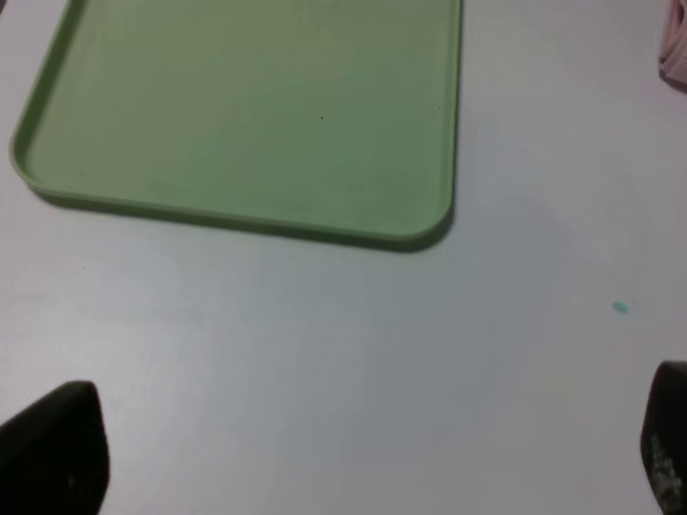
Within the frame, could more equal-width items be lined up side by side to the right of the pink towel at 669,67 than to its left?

No.

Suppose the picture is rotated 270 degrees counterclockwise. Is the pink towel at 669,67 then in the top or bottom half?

Bottom.

